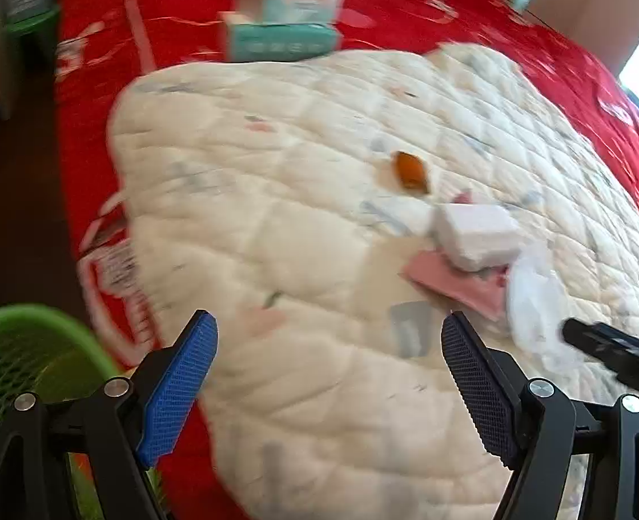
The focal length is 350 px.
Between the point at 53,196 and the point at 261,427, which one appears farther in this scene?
the point at 53,196

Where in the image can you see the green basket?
[6,391]

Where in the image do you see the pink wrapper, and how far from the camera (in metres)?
(447, 279), 0.244 metres

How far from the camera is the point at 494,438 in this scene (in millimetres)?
73

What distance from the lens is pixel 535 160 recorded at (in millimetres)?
418

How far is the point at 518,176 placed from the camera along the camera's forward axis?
0.379m

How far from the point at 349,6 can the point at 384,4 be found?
137 millimetres

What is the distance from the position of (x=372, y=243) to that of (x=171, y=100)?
0.250 metres

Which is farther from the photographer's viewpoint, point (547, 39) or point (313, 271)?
point (547, 39)

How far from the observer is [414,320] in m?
0.234

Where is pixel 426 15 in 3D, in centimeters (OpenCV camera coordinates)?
(26.8, -60.8, 69.9)

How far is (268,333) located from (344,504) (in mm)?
115

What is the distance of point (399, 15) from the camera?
24.82 inches

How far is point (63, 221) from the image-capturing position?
2.537ft

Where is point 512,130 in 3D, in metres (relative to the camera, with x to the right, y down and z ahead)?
(0.298, -0.193, 0.457)

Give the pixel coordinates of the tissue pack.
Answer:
(477,234)

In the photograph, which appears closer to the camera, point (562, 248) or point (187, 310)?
point (187, 310)

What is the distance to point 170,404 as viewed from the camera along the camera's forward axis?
8.1 centimetres

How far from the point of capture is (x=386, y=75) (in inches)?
16.75

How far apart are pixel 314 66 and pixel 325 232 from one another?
0.885 feet
